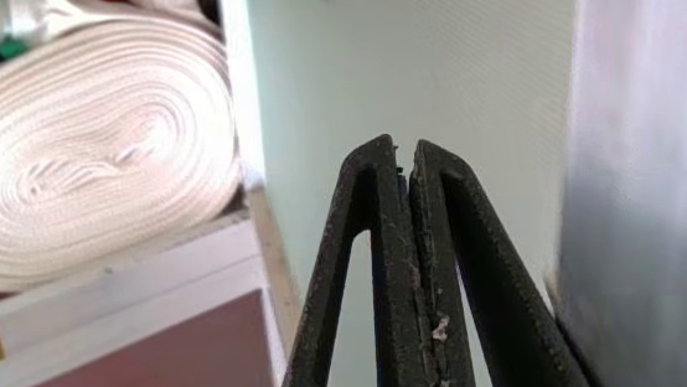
<question>If you measured from the camera, would the spot at (81,63) or the spot at (238,364) be closer?</question>
<answer>spot at (81,63)</answer>
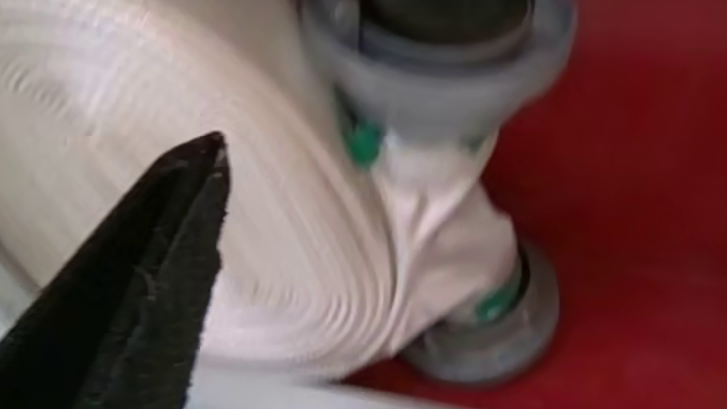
<question>If you measured from the camera, would the grey coupling at pixel (436,23) or the spot at (327,364) be closer?</question>
<answer>grey coupling at pixel (436,23)</answer>
